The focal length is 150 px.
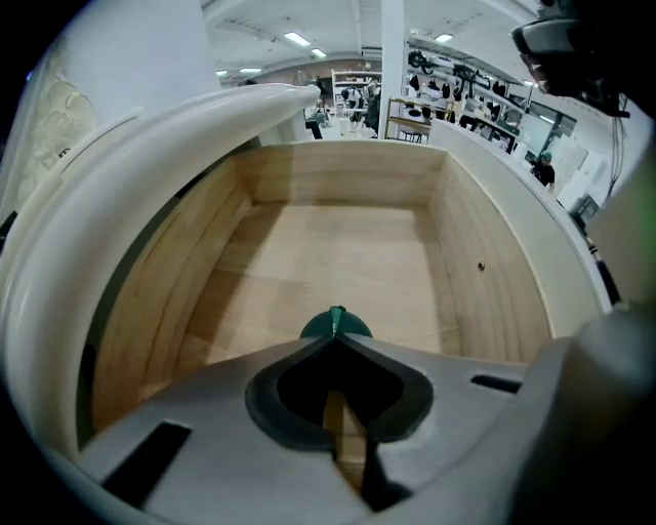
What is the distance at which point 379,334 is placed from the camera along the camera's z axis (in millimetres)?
108

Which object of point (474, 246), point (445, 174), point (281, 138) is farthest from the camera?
point (281, 138)

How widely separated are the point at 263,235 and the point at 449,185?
0.21m

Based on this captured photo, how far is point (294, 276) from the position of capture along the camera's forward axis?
0.459 feet

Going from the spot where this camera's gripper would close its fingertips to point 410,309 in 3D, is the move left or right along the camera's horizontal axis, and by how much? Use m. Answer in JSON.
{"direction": "right", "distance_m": 0.057}

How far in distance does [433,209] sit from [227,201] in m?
0.25

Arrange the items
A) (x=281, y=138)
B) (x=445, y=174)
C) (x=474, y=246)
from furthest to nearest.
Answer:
1. (x=281, y=138)
2. (x=445, y=174)
3. (x=474, y=246)

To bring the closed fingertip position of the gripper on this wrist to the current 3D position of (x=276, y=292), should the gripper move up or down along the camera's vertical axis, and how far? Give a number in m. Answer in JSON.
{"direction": "up", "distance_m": 0.024}

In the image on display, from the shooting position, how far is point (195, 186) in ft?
0.37

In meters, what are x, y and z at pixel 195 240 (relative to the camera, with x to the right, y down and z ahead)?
(-0.136, -0.019, 0.124)

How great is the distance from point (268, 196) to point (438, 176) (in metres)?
0.22

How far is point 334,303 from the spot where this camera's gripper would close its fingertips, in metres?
0.02

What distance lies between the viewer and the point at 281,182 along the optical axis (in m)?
0.18

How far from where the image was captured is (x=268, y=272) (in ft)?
0.47

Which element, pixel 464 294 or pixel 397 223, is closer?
pixel 464 294

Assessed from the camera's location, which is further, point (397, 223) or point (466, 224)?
point (397, 223)

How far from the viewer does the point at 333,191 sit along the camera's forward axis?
18.1cm

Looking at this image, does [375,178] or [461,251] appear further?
[375,178]

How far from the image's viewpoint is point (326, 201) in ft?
0.63

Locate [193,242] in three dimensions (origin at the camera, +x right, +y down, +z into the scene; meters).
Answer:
(-0.136, -0.017, 0.122)

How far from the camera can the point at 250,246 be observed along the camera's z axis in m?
0.16

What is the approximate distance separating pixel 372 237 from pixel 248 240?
0.464 ft

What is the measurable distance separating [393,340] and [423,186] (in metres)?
0.17

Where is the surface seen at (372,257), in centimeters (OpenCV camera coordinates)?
(4.0, -0.2, 14.6)

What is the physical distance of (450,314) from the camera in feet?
0.36

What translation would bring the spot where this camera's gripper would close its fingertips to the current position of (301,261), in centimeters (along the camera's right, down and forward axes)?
(-3.7, -5.1, 3.8)

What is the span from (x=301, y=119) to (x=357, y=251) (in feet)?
0.77
